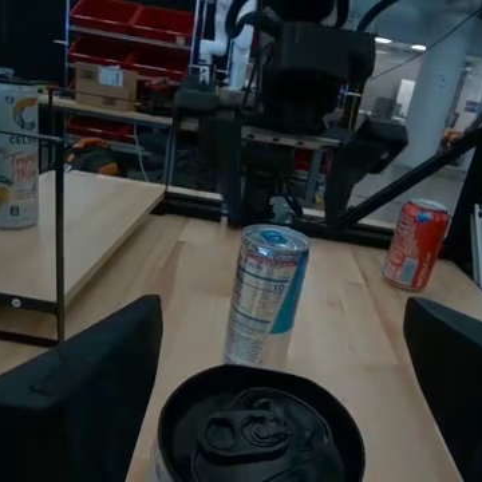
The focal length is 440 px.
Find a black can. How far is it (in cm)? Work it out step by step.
Location: (259, 431)
Edge pixels: (159, 423), (355, 423)
Size in the image = 355 - 159 = 196 px
True size ≈ 5.4 cm
Distance from the camera = focal length * true size / size in the image = 440 * 5.4 / 196 = 12.1 cm
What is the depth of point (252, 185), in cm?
73.5
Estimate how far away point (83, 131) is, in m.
3.31
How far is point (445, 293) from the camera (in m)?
0.62
